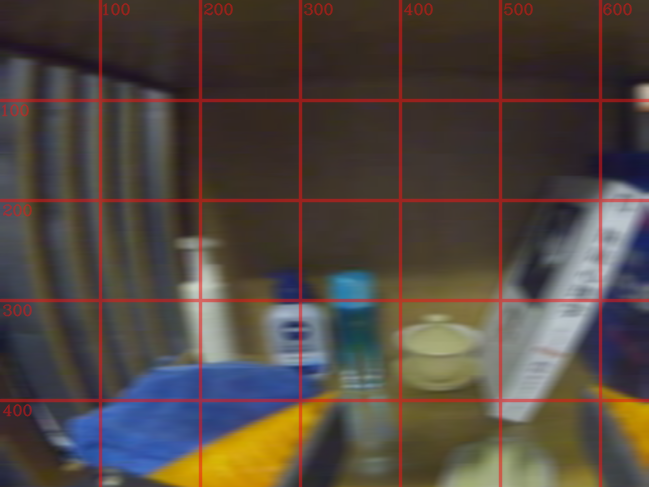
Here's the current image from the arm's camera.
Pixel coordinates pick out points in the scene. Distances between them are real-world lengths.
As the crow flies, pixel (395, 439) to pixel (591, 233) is 0.251 metres.
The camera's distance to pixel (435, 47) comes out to 0.344 metres.
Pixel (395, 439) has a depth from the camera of 0.346 metres.
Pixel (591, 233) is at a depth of 0.294 metres.
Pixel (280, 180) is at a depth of 0.507 metres.
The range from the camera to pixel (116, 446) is 0.265 metres.
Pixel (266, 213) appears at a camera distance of 0.516 metres.
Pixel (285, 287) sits 0.456 metres from the camera.
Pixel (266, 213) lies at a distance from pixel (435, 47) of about 0.276 metres.
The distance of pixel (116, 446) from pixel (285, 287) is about 0.250 metres.
